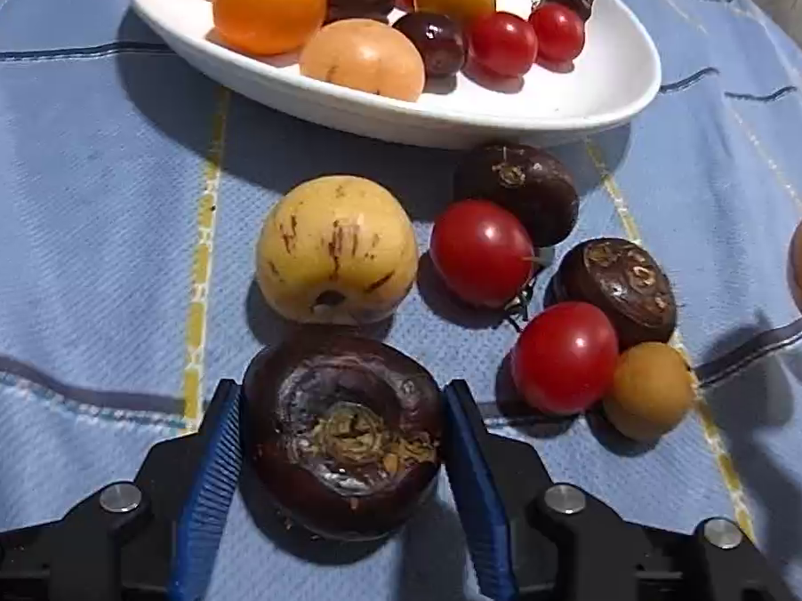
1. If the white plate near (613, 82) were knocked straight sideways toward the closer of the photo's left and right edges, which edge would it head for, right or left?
right
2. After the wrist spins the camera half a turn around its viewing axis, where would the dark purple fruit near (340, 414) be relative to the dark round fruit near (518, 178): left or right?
right
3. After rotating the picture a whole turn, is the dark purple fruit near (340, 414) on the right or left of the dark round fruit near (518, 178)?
left
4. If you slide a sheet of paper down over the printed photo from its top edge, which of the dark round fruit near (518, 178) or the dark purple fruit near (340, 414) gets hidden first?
the dark round fruit
